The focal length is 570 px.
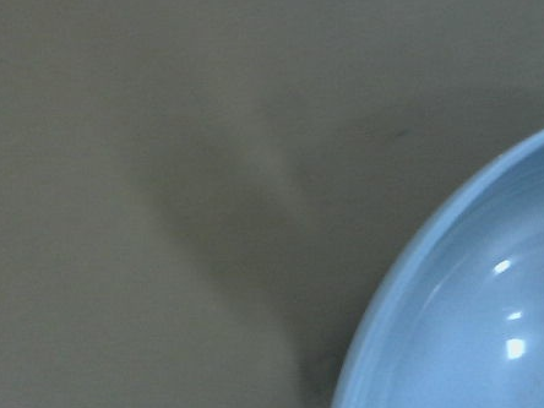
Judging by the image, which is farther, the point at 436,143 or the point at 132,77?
the point at 436,143

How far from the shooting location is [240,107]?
0.165 m

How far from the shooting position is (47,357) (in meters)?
0.163

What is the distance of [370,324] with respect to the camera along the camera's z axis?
0.573 feet

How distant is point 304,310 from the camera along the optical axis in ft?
0.591

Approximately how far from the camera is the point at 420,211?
185 mm

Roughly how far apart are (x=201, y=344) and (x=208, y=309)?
0.036 feet

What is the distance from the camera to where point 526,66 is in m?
0.187

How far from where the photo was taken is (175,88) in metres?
0.160

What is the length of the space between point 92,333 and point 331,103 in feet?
0.317

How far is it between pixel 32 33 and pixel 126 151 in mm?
39

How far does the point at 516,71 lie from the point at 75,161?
0.142 metres

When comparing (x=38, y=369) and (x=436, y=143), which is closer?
(x=38, y=369)

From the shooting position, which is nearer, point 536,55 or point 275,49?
point 275,49

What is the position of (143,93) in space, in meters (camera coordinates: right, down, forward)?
(-0.035, -0.031, 0.158)

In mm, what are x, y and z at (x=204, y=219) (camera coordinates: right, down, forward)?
(-20, 5, 167)

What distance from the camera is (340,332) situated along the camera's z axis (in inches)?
7.27

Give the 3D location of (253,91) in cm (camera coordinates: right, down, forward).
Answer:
(-0.6, -3.3, 16.5)

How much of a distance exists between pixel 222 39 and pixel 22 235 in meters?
0.077

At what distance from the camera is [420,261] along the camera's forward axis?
0.572 feet

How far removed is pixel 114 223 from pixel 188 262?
0.024 meters
